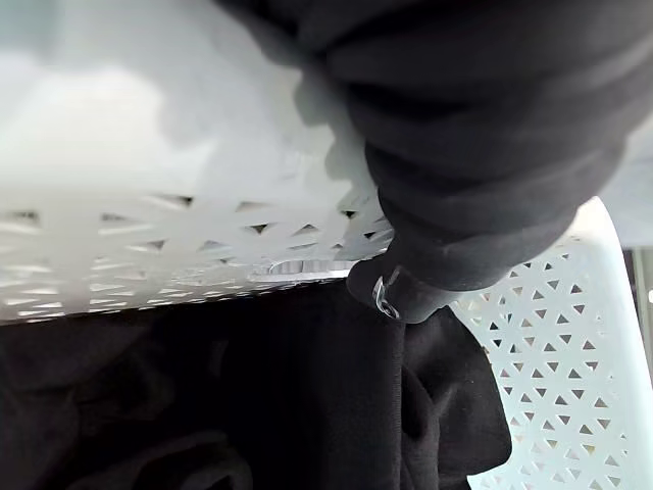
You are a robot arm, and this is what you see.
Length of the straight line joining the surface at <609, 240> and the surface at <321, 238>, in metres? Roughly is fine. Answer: 0.17 m
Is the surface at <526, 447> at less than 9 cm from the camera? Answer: No
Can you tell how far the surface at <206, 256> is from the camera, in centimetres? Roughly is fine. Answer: 9 cm
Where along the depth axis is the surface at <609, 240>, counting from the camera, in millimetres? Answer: 167 mm
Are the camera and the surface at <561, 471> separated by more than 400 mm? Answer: No
